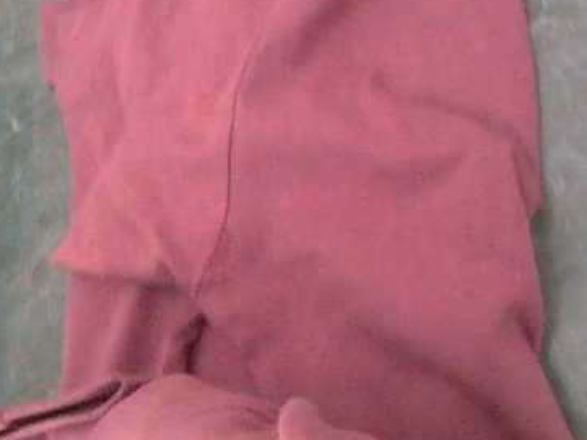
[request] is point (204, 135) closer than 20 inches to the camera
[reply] Yes.
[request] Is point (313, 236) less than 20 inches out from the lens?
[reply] Yes.
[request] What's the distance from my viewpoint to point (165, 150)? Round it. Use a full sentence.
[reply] Seen from the camera, point (165, 150) lies at a depth of 10 inches.
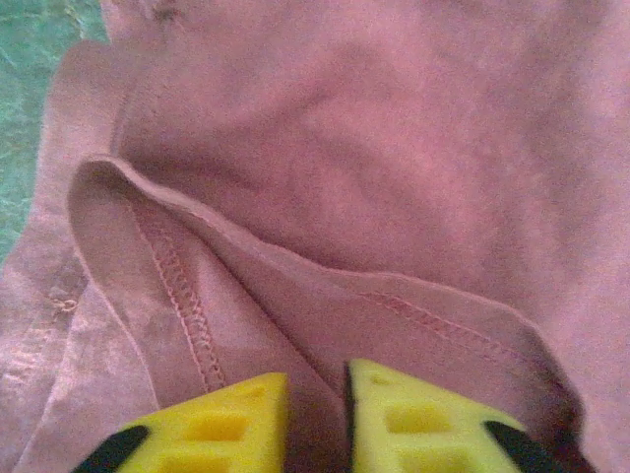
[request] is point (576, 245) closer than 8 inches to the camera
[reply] Yes.
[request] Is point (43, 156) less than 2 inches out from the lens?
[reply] No.
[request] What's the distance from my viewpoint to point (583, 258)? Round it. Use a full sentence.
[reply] Seen from the camera, point (583, 258) lies at a depth of 4 inches.
